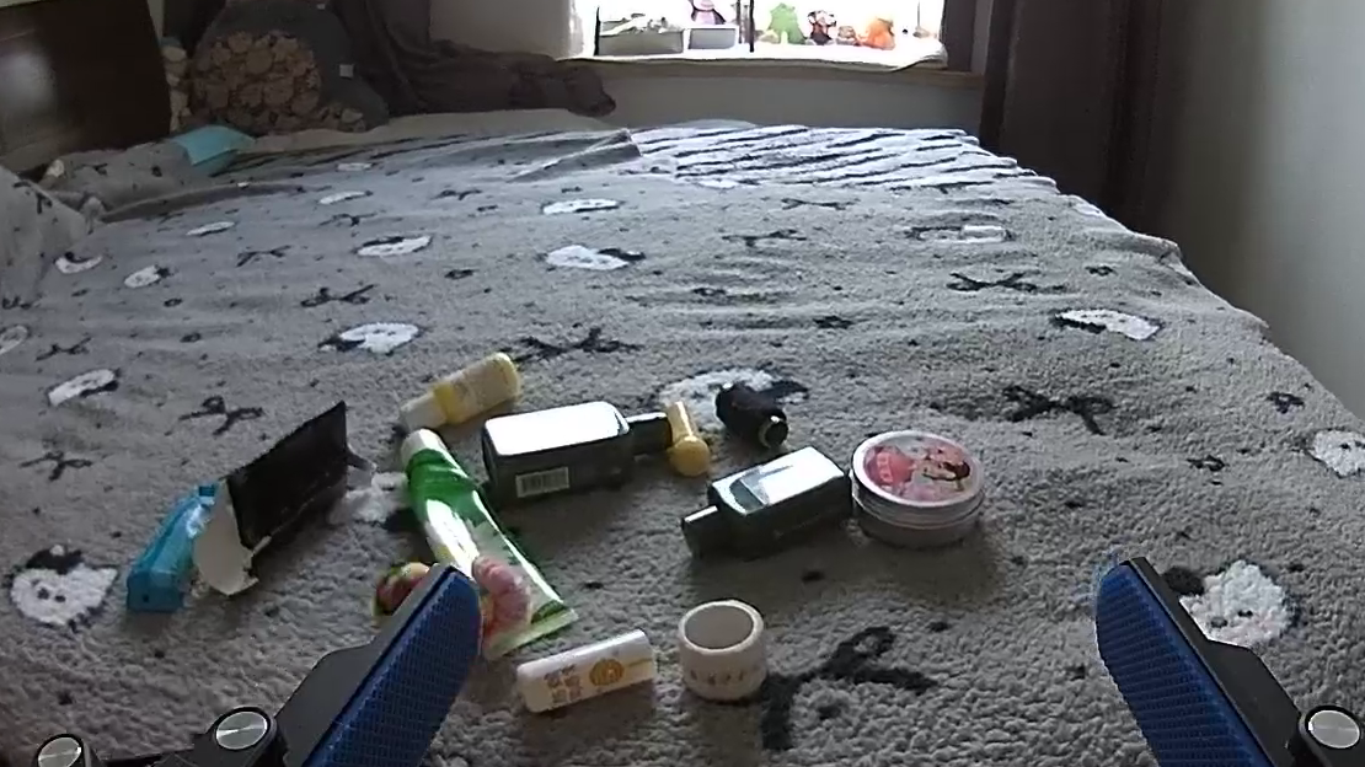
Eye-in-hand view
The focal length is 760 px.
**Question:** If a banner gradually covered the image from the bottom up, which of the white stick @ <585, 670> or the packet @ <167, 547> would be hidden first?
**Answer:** The white stick.

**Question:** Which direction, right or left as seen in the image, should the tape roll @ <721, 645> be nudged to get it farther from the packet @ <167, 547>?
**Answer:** Right.

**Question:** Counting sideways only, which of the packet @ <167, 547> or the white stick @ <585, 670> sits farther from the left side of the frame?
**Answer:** The white stick.

